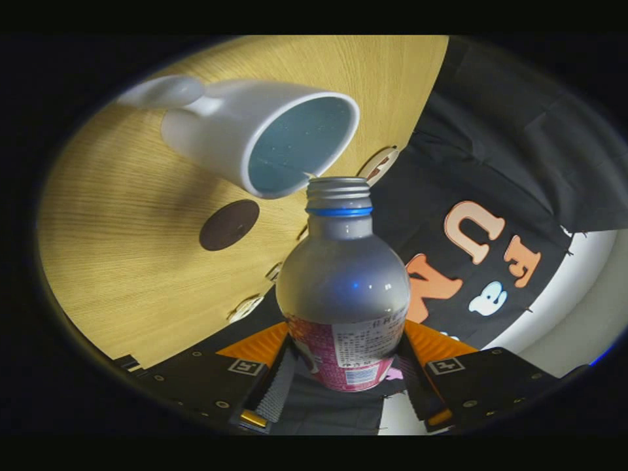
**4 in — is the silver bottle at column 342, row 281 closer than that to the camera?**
Yes.

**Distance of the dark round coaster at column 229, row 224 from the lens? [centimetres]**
30.6

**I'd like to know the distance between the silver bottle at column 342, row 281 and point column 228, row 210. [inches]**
9.7

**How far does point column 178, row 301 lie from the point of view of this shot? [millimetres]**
295

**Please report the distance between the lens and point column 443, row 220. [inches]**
30.7

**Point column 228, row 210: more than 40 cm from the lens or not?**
No.

